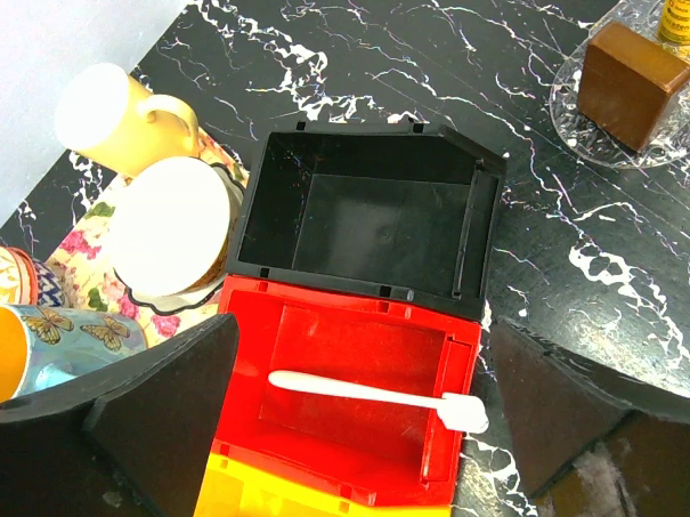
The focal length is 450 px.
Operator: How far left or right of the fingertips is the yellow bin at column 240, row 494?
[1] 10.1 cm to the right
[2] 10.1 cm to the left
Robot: [2]
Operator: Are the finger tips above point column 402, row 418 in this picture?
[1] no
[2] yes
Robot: [2]
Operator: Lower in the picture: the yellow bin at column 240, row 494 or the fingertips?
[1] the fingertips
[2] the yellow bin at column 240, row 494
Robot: [2]
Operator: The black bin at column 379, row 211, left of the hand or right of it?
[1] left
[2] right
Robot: [2]
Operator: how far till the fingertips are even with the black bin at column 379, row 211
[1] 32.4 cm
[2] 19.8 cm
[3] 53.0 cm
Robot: [2]
